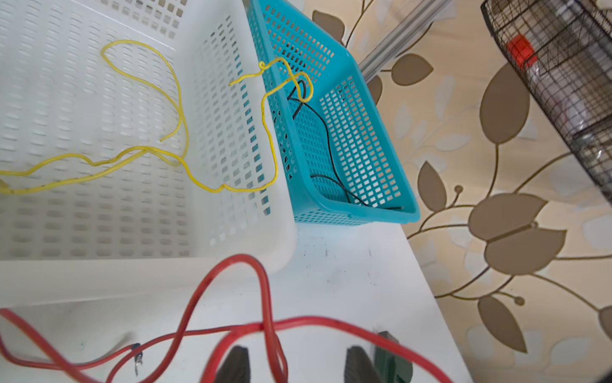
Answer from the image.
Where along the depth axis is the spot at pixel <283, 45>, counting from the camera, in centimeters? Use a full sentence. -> The camera sees the spot at pixel <283, 45> at a depth of 49.7 centimeters.
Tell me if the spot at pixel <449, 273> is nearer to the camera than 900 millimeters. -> Yes
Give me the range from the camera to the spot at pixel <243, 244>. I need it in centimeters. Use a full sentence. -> The spot at pixel <243, 244> sits 24.2 centimeters from the camera.
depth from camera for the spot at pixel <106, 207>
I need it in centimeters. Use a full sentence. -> Looking through the camera, the spot at pixel <106, 207> is about 23.3 centimeters away.
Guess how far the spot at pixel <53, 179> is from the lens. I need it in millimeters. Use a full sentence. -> The distance from the camera to the spot at pixel <53, 179> is 216 millimeters.
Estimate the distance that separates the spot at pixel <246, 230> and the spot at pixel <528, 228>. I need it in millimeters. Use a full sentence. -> Taking depth into account, the spot at pixel <246, 230> and the spot at pixel <528, 228> are 565 millimeters apart.
